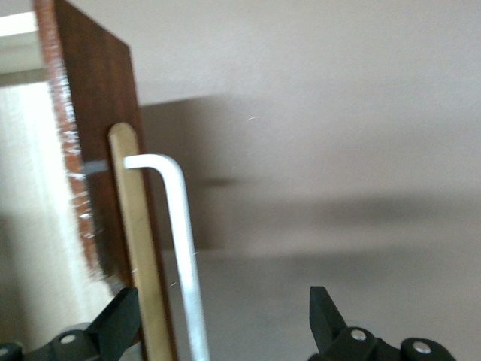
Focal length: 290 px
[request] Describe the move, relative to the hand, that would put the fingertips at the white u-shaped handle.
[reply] 3.3 centimetres to the left / 7.3 centimetres up / 0.1 centimetres forward
